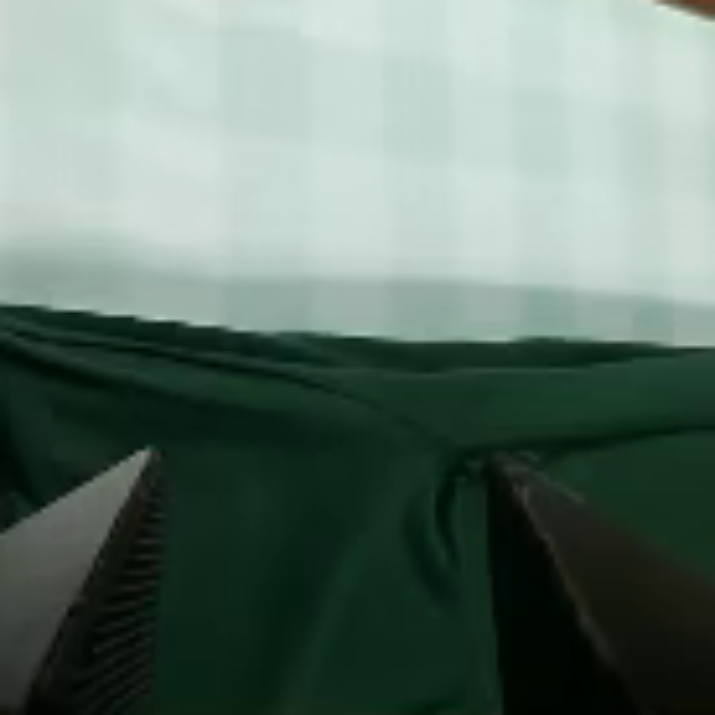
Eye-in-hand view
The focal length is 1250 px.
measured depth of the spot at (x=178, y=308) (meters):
0.400
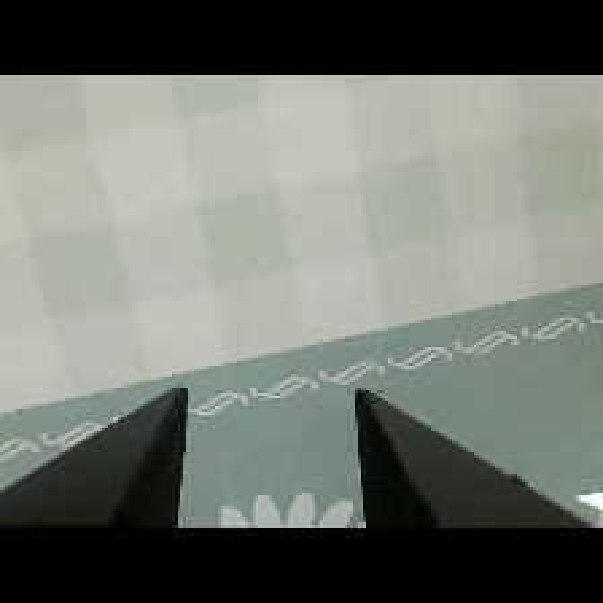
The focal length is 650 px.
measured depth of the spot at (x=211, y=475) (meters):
0.327
